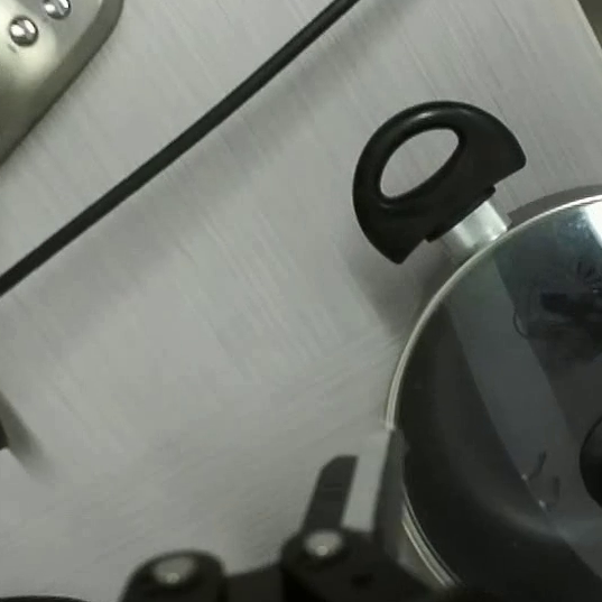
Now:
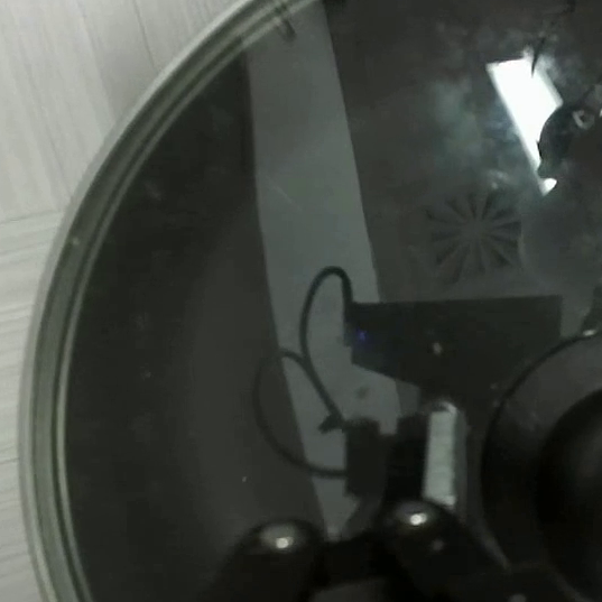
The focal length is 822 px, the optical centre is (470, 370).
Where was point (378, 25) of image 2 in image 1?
[498, 287]
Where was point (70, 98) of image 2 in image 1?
[339, 285]
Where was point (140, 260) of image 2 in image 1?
[421, 406]
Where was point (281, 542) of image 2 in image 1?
on the gripper
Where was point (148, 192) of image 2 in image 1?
[418, 379]
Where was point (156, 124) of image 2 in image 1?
[415, 354]
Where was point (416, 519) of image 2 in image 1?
on the gripper
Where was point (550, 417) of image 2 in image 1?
out of view
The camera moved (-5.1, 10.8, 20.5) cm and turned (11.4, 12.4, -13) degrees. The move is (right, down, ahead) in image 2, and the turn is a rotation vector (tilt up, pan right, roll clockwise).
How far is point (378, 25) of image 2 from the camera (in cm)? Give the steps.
Match in image 1: (498, 287)
Lens distortion: small
Without the rotation = (498, 287) rotated by (-11.4, -12.4, 13) degrees = (319, 438)
Parallax in y = 438 − 25 = 413 px
Pixels from centre = 438 − 370 = 68 px
Depth = (focal length × move down − pixels from centre × move ahead) / parallax = (822 × 10.8 − 68 × 20.5) / 413 = (8877.6 − 1394) / 413 = 7483.6 / 413 = 18.1 cm
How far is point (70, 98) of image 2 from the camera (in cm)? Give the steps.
Match in image 1: (339, 285)
Lens distortion: small
Without the rotation = (339, 285) rotated by (-11.4, -12.4, 13) degrees = (154, 398)
Parallax in y = 398 − 98 = 300 px
Pixels from centre = 398 − 370 = 28 px
Depth = (focal length × move down − pixels from centre × move ahead) / parallax = (822 × 10.8 − 28 × 20.5) / 300 = (8877.6 − 574) / 300 = 8303.6 / 300 = 27.7 cm
